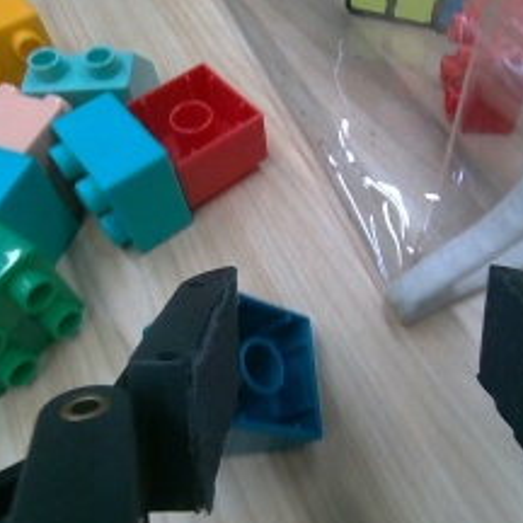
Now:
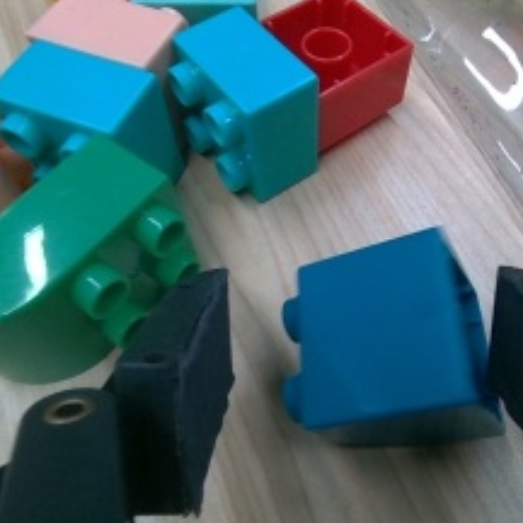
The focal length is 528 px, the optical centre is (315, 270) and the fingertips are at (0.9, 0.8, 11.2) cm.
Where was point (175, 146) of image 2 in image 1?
[65, 210]
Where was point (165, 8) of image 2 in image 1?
[50, 96]
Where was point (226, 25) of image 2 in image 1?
[94, 112]
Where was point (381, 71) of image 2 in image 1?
[234, 138]
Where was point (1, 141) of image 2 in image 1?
out of view
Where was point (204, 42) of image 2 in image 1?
[74, 128]
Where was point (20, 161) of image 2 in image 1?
out of view
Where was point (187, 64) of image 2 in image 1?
[62, 146]
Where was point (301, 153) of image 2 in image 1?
[169, 212]
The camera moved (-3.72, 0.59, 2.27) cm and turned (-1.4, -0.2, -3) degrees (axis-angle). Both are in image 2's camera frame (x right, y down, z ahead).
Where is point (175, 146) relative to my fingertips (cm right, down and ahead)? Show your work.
In image 1: (65, 210)
Lens distortion: small
With the camera's turn undone = (65, 210) rotated by (1.4, 0.2, 3) degrees = (70, 184)
Parallax in x = 70 − 175 = -105 px
Pixels from centre = 70 − 315 = -245 px
Depth = (focal length × move right − pixels from centre × move ahead) / parallax = (528 × (-3.72) − (-245) × 2.27) / (-105) = (-1964.16 − (-556.15)) / (-105) = -1408.01 / (-105) = 13.4 cm
Right of the camera = (x − centre x) × depth / focal length = (175 − 315) × 13.4 / 528 = -3.6 cm
Down from the camera = (y − centre y) × depth / focal length = (146 − 270) × 13.4 / 528 = -3.1 cm
Offset = (right, down, depth) − fingertips = (-3.6, -3.1, 13.4) − (0.9, 0.8, 11.2) = (-4.5, -3.9, 2.2) cm
Between the fingers? no
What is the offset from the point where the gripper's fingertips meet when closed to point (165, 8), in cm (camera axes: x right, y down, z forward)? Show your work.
In image 1: (50, 96)
Lens distortion: small
With the camera's turn undone = (50, 96) rotated by (1.4, 0.2, 3) degrees = (60, 68)
Parallax in x = 60 − 165 = -105 px
Pixels from centre = 60 − 315 = -255 px
Depth = (focal length × move right − pixels from centre × move ahead) / parallax = (528 × (-3.72) − (-255) × 2.27) / (-105) = (-1964.16 − (-578.85)) / (-105) = -1385.31 / (-105) = 13.2 cm
Right of the camera = (x − centre x) × depth / focal length = (165 − 315) × 13.2 / 528 = -3.8 cm
Down from the camera = (y − centre y) × depth / focal length = (8 − 270) × 13.2 / 528 = -6.5 cm
Offset = (right, down, depth) − fingertips = (-3.8, -6.5, 13.2) − (0.9, 0.8, 11.2) = (-4.7, -7.3, 2.0) cm
Between the fingers? no
